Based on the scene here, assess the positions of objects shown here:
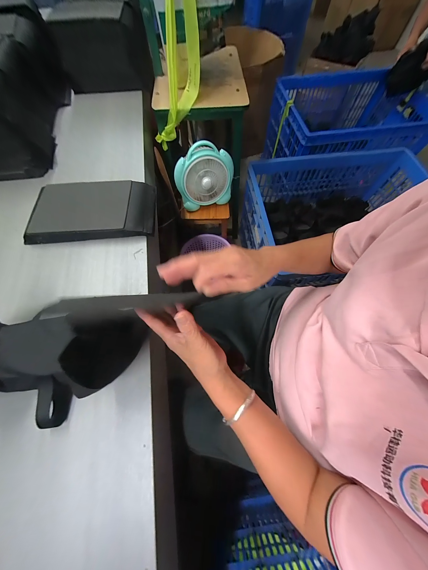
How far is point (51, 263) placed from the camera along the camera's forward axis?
1.382 ft

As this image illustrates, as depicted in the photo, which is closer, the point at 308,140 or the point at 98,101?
the point at 98,101

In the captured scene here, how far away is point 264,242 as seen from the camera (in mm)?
817

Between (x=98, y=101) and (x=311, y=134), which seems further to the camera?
(x=311, y=134)

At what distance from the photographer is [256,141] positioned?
4.692ft

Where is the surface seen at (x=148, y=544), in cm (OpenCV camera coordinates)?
(-8.8, 34.9, 25.6)

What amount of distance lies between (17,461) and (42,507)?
3.06 inches

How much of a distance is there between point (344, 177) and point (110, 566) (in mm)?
1474

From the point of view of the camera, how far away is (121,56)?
62.6 cm

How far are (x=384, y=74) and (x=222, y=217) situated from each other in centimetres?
155.3

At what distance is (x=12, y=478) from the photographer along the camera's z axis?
0.941 feet

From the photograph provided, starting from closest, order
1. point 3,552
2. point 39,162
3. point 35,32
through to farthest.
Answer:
point 3,552
point 39,162
point 35,32

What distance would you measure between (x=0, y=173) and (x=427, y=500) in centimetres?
92.2

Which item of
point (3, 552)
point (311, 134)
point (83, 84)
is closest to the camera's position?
point (3, 552)

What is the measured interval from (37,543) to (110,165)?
105.7 cm

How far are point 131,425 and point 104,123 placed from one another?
996 millimetres

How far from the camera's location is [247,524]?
0.527 meters

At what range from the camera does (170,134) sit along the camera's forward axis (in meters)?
0.698

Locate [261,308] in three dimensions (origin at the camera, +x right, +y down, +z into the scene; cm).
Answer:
(12.9, 6.3, 51.3)

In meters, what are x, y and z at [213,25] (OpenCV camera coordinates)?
(-0.001, -0.812, 0.593)

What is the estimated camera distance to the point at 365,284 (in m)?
0.234

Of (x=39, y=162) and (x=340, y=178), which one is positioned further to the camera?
(x=340, y=178)

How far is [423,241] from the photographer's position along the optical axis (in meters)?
0.189
